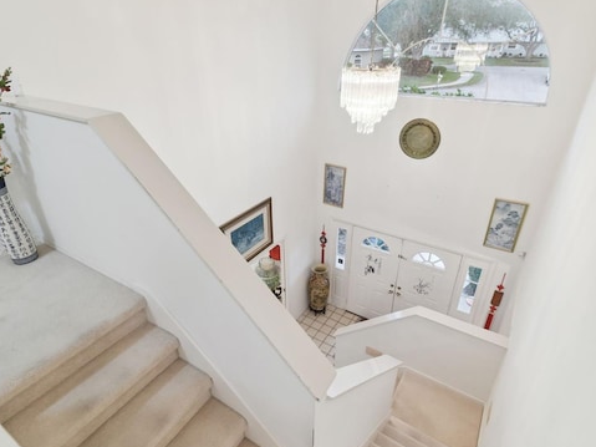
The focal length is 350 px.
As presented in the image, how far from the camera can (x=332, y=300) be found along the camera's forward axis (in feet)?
21.5

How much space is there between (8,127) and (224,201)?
224cm

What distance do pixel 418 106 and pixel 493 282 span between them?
262 centimetres

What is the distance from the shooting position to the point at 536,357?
205 centimetres

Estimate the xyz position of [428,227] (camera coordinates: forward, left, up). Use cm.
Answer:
(507, -189, -6)

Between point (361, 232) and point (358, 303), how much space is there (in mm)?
1405

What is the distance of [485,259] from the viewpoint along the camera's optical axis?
480 cm

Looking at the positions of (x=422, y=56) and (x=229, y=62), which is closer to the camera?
(x=229, y=62)

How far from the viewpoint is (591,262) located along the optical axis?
1552mm

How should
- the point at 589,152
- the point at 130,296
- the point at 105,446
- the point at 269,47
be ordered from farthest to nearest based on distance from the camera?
the point at 269,47 → the point at 589,152 → the point at 130,296 → the point at 105,446

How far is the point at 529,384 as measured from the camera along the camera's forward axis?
2.04 m

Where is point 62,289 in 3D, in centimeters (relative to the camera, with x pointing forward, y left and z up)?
(194, 131, -37)

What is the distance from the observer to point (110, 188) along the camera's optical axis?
157cm

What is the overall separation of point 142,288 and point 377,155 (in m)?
4.02

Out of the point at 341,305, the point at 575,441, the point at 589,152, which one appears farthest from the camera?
the point at 341,305

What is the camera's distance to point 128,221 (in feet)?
5.28

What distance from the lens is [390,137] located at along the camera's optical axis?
492 cm

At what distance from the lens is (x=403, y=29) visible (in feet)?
14.6

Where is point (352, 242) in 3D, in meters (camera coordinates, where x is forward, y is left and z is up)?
(5.87, -0.92, -0.32)

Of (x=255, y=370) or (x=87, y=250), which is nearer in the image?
(x=255, y=370)

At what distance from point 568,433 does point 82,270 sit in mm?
2459

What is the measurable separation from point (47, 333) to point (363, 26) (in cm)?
470

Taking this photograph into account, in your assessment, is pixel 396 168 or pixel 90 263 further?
pixel 396 168
